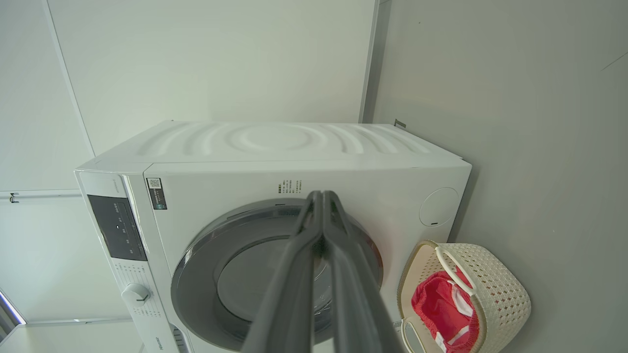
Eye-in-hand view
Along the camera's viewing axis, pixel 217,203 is 0.387 meters out.
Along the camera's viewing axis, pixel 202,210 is 0.388 meters out.
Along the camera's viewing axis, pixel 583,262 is 0.275 meters out.
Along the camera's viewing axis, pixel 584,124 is 0.272 meters out.
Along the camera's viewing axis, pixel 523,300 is 0.345 meters out.
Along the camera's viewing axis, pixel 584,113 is 0.273 meters out.
